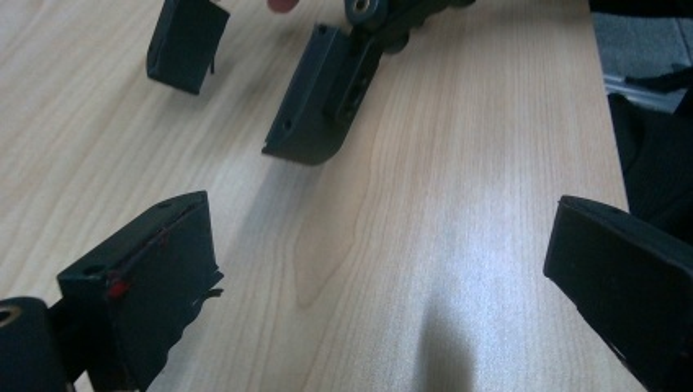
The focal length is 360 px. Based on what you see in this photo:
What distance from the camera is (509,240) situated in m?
0.15

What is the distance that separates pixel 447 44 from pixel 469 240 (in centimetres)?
12.8

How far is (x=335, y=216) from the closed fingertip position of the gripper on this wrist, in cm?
4.0

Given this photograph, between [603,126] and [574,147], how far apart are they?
0.02 metres

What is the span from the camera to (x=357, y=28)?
9.7 cm

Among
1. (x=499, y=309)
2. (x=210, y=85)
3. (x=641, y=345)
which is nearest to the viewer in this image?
(x=641, y=345)

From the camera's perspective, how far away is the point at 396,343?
125mm

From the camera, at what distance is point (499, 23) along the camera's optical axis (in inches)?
8.81

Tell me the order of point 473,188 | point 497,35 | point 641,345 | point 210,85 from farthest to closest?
point 497,35 > point 210,85 > point 473,188 > point 641,345

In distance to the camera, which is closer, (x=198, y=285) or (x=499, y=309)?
(x=198, y=285)

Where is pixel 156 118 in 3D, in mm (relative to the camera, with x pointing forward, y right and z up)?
(177, -96, 39)

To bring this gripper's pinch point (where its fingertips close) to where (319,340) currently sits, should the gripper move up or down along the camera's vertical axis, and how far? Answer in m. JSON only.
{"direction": "down", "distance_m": 0.043}

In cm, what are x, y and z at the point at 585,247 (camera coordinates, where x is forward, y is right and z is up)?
(8.0, 5.4, -1.2)

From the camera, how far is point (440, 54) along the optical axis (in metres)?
0.21

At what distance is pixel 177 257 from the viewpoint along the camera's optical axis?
67 mm

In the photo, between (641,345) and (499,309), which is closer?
(641,345)

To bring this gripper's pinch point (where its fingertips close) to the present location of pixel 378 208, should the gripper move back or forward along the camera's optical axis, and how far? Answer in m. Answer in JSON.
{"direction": "forward", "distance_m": 0.040}

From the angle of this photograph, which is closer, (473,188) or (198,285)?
(198,285)

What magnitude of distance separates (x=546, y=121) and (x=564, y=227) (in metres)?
0.12

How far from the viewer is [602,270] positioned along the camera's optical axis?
0.08 meters

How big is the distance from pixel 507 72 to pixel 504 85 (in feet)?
0.04

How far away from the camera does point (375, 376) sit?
12.0 centimetres

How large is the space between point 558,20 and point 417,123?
135 millimetres

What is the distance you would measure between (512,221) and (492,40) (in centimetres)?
12.5

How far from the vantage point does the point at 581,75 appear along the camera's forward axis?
0.20 meters

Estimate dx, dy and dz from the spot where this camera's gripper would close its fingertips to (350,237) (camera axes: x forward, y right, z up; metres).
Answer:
(0.032, -0.008, -0.009)

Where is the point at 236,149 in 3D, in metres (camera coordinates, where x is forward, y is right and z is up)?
(0.168, -0.052, 0.022)
